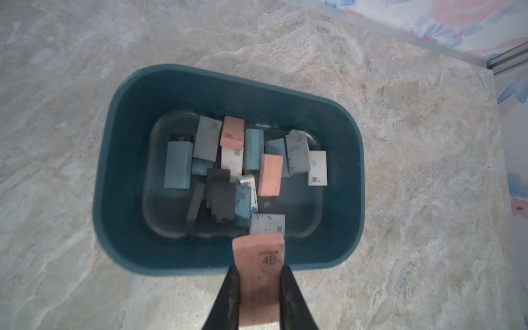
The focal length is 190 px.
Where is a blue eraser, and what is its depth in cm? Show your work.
Pixel: (253, 138)
Opposite edges: (253, 129), (253, 170)
Span in the image = 170 − 129 = 41 px
Real span ≈ 4.5 cm
Distance = focal length × real span ÷ span in the image = 190 × 4.5 ÷ 41 = 20.9 cm
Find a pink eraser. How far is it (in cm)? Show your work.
Pixel: (231, 140)
Opposite edges: (222, 130), (243, 134)
Span in the image = √((243 − 222)² + (134 − 130)²) = 21 px
Real span ≈ 2.4 cm
Distance = focal length × real span ÷ span in the image = 190 × 2.4 ÷ 21 = 21.7 cm
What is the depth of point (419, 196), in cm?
31.5
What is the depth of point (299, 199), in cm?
24.8
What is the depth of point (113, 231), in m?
0.142
